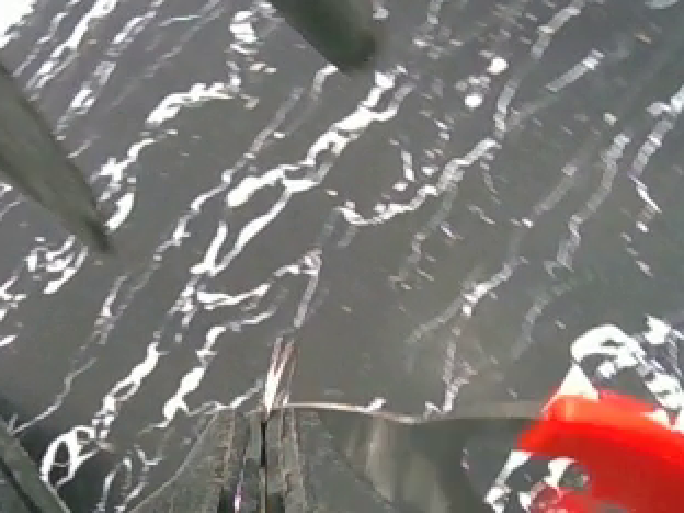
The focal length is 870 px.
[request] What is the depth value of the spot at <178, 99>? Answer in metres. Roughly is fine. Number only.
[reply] 0.54
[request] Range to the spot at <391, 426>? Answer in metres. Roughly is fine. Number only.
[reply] 0.36
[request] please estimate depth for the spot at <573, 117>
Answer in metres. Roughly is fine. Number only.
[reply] 0.40
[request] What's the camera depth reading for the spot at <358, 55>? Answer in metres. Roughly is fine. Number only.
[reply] 0.17
